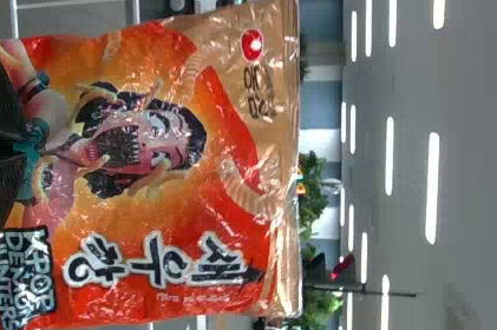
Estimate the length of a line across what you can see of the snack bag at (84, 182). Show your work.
Physical size ~ 14.2 cm
Edge pixels: (62, 36), (106, 323)
Size in the image = sqrt((106 - 62)**2 + (323 - 36)**2) = 290 px
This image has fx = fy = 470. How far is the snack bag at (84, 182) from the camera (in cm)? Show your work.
Distance = focal length * physical size / size in the image = 470 * 14.2 / 290 = 23.0 cm
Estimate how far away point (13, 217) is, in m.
0.21
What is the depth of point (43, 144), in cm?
19.7
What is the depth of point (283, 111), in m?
0.22
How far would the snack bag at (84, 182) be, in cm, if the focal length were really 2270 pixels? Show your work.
Distance = focal length * physical size / size in the image = 2270 * 14.2 / 290 = 111.2 cm
